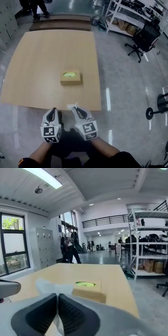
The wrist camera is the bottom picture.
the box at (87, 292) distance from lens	1.0ft
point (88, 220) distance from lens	16.9ft
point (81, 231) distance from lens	17.7ft
